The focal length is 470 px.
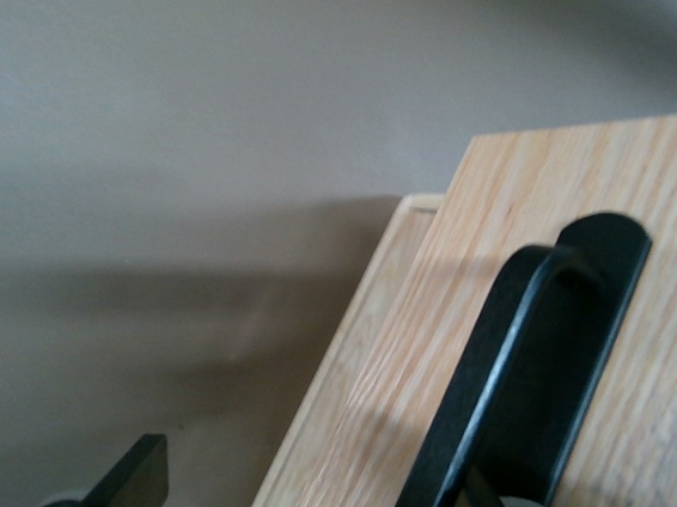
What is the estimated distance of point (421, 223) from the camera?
0.374 m

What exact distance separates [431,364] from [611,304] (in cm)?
7.3

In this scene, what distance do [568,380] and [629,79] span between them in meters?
0.574

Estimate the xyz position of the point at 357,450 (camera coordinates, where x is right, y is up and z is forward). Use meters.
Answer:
(0.008, -0.087, 0.202)

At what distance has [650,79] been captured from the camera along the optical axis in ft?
1.973

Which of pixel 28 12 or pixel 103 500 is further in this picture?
pixel 28 12

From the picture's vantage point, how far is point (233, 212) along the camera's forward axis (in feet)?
1.107

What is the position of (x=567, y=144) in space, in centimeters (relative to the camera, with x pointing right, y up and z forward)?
(9.8, 4.7, 20.1)

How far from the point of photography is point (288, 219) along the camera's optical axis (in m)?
0.360

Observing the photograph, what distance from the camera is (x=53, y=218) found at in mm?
281

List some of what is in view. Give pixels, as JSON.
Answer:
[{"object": "handle", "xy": [508, 386]}]

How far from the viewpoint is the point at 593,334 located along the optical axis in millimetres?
151

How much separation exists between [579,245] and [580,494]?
0.275ft

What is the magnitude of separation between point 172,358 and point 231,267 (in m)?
0.077

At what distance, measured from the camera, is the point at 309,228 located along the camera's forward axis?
370mm

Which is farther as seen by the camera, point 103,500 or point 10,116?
point 10,116

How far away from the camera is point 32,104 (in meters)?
0.270
